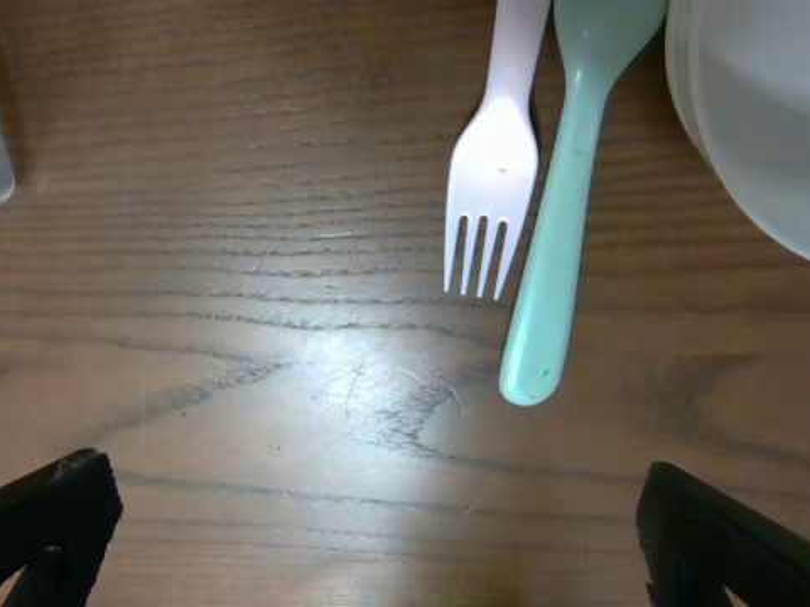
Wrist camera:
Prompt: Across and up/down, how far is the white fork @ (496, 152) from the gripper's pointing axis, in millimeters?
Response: right by 36 millimeters, up by 44 millimeters

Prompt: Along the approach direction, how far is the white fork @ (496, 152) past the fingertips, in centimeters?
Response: 9.1 centimeters

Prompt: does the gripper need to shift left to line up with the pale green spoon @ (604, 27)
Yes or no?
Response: no

